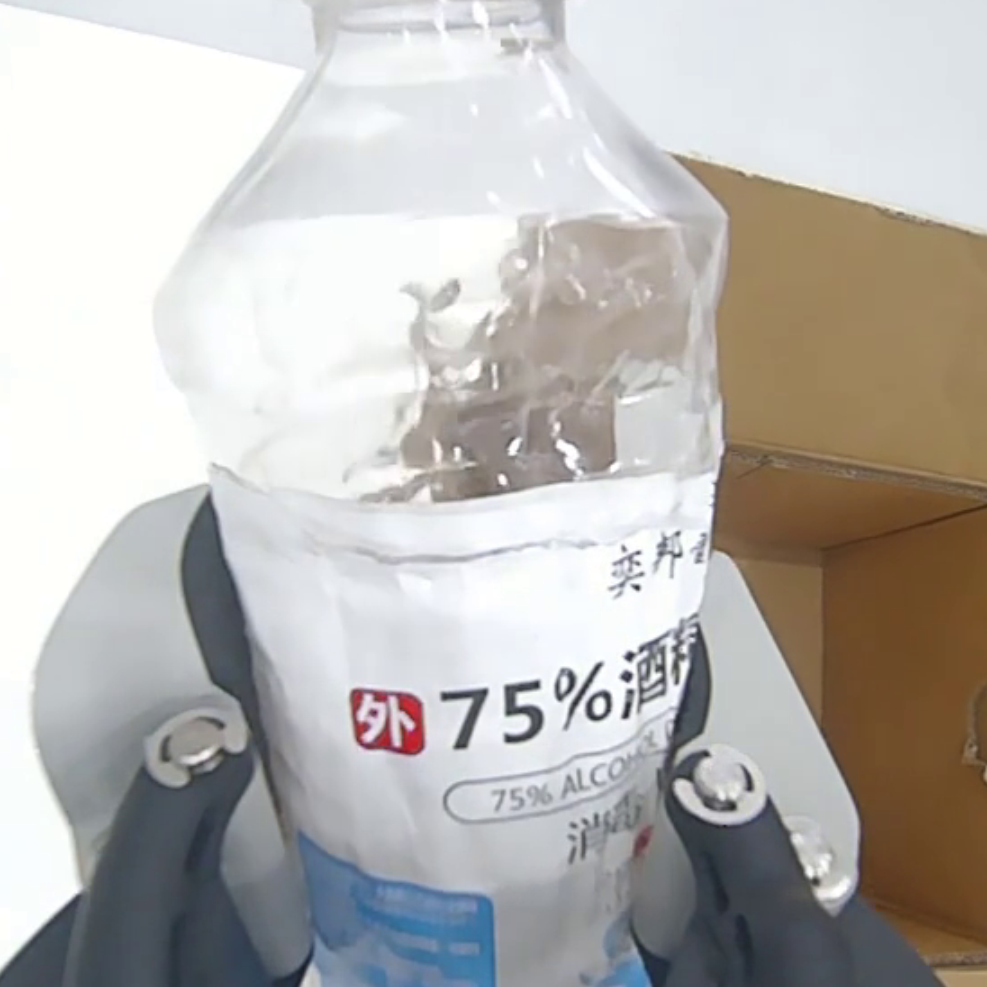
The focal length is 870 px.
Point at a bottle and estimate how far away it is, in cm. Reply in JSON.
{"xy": [440, 325], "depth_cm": 7.8}
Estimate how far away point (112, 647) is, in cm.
10.4
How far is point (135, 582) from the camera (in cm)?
11.0
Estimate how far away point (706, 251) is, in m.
0.09
